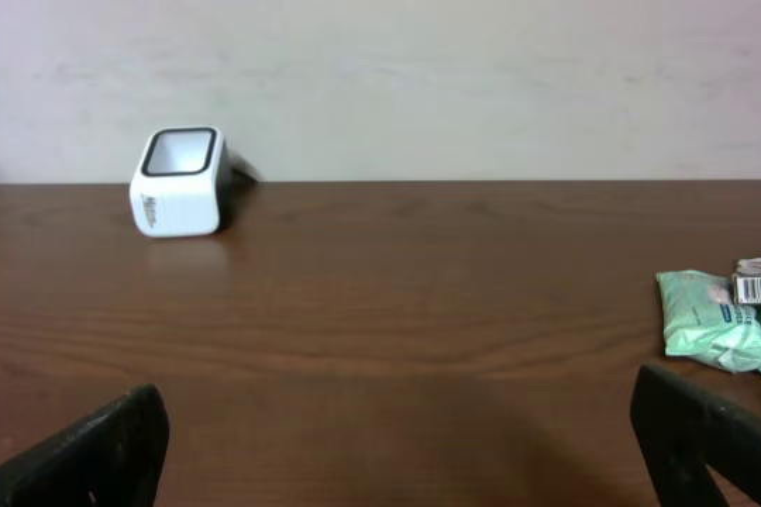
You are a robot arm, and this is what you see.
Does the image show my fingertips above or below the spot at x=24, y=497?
Above
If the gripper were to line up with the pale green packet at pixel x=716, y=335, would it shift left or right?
right
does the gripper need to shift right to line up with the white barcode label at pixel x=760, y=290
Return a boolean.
True
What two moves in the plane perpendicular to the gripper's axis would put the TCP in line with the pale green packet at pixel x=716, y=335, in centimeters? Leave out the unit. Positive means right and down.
22.7, 11.2
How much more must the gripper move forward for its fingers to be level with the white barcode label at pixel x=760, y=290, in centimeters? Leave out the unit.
21.6
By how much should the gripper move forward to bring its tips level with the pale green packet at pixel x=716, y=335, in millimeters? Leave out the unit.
191
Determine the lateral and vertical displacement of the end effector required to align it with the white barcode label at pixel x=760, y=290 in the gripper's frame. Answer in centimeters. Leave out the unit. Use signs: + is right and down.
26.8, 9.1
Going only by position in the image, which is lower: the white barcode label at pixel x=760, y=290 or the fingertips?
The fingertips
